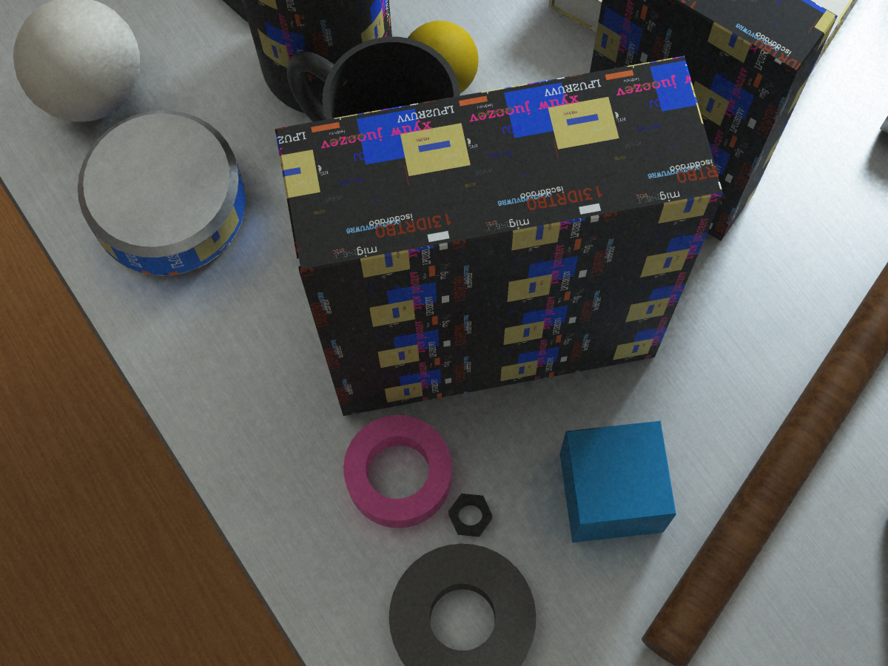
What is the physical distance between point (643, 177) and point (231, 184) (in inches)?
10.62

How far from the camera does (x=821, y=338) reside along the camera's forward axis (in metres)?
0.739

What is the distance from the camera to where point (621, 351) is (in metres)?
0.713

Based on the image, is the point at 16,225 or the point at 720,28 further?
the point at 16,225

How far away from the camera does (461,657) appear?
67.0cm

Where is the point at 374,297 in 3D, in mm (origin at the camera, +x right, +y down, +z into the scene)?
(-29, -14, 574)

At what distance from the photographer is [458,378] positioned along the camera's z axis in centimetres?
70.4

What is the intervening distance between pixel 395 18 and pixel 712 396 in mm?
282

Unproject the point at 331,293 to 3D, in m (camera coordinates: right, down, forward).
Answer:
(-0.045, -0.016, 0.560)

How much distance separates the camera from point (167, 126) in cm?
74.5

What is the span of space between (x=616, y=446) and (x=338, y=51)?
0.812 feet

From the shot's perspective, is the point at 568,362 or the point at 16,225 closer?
the point at 568,362

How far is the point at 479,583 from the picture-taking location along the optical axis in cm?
68.1

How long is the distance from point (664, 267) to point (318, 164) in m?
0.161

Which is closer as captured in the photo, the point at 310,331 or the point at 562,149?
the point at 562,149

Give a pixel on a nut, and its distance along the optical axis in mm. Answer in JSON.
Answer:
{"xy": [473, 502], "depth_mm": 704}

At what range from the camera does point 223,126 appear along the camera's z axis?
78.4cm

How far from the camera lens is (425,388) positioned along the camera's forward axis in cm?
70.9

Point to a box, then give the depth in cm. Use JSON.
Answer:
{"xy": [499, 231], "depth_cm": 53.7}
